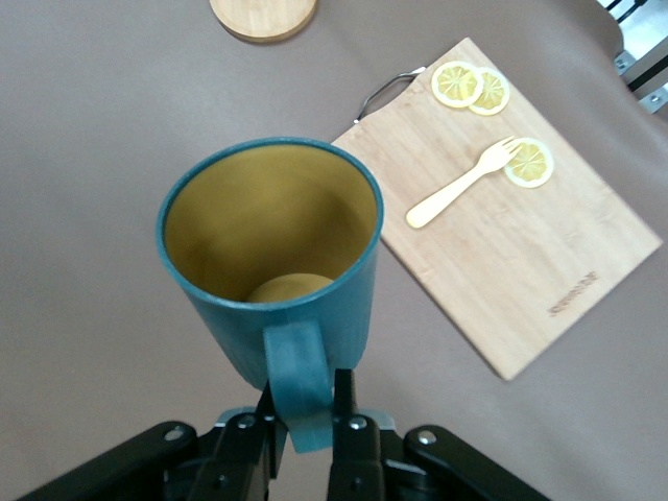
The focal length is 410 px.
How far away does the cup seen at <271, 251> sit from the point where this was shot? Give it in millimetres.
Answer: 206 mm.
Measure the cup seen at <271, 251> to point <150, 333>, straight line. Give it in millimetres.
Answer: 318 mm.
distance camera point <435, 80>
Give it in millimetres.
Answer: 475 mm.
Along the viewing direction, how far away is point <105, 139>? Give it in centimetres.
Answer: 48.5 cm.
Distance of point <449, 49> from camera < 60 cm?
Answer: Yep.
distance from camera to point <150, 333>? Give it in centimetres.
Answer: 45.4 cm.
